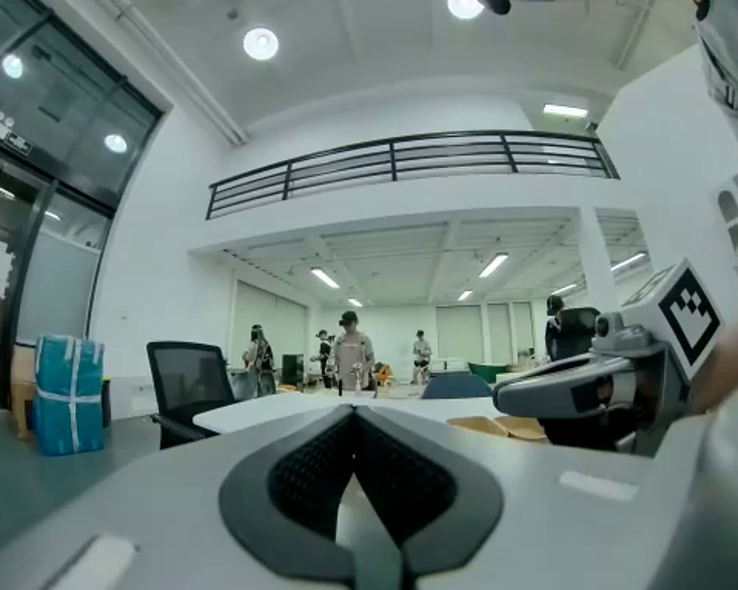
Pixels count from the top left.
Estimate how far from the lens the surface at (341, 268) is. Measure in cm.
446.3 centimeters
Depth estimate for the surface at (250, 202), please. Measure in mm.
3055 millimeters
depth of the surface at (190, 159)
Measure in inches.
109.0 inches
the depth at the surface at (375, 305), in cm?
619.7 centimeters
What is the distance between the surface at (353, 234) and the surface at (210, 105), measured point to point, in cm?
324.2 centimeters
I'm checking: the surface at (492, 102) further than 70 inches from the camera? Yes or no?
yes
